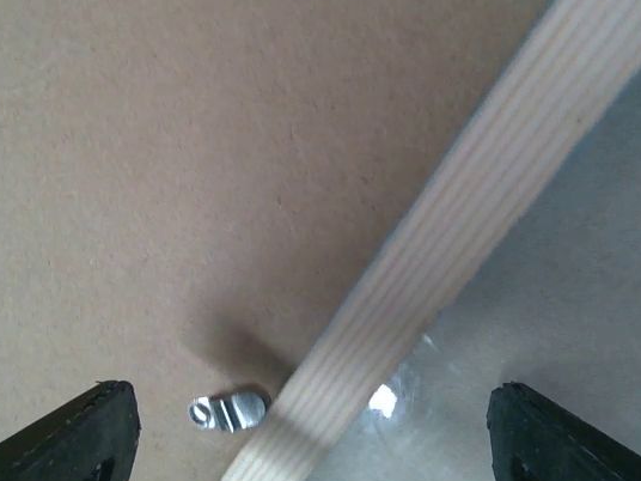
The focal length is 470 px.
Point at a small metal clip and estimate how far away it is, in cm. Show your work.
Position in the image: (229, 411)
Edge pixels: (226, 393), (235, 432)
Size in the image = sqrt((235 - 226)^2 + (432 - 393)^2) = 40 px
Real size: about 1.0 cm
Distance = focal length * real size / size in the image = 470 * 1.0 / 40 = 11.8 cm
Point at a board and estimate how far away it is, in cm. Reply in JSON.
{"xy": [142, 141], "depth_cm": 11.5}
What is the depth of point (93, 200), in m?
0.12
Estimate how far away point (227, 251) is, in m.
0.11
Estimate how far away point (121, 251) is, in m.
0.13
